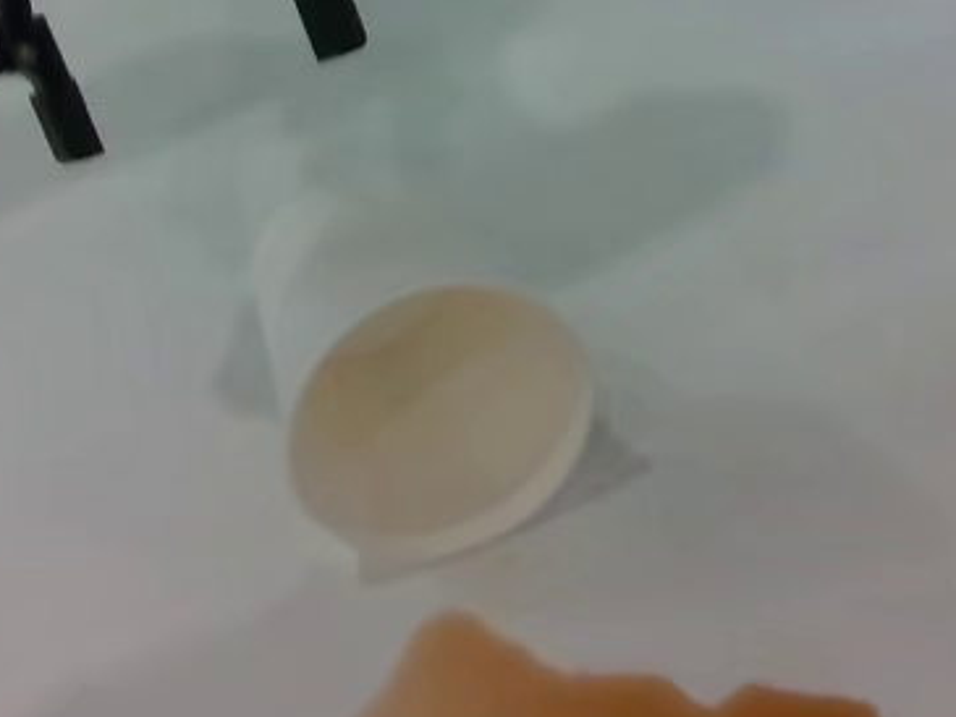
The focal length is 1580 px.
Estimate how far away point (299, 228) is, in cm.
49.4
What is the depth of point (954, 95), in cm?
50.1
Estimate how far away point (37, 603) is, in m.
0.39
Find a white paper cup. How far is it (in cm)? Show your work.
Pixel: (430, 385)
Endpoints: (281, 397), (574, 340)
Apparent span = sqrt((574 - 281)^2 + (397 - 340)^2) = 298 px
Actual span: about 8.3 cm
Distance from the camera = focal length * actual span / apparent span = 1580 * 8.3 / 298 = 44.0 cm
